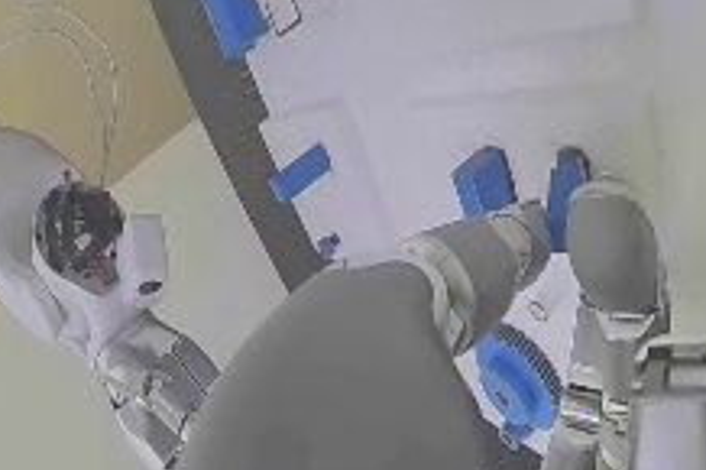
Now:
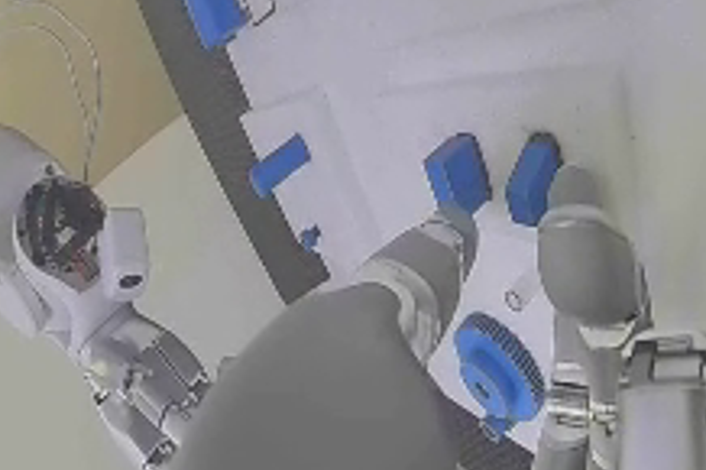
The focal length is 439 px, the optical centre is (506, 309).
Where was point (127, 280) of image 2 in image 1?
[147, 286]
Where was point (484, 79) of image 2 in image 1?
[514, 95]
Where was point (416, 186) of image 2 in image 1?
[442, 198]
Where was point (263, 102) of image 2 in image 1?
[284, 111]
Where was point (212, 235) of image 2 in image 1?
[225, 240]
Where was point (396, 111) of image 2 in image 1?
[423, 124]
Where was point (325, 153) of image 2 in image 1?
[347, 163]
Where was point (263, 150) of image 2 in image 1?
[283, 160]
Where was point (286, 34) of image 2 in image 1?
[309, 44]
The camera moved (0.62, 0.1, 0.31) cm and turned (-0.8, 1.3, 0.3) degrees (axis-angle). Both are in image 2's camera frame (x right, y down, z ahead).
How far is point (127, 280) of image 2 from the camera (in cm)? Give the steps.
In image 1: (147, 286)
Lens distortion: too large to triangulate
Depth by eye ≈ 26.7 cm
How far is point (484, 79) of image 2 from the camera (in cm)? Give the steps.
In image 1: (514, 95)
Lens distortion: too large to triangulate
Depth by eye ≈ 13.5 cm
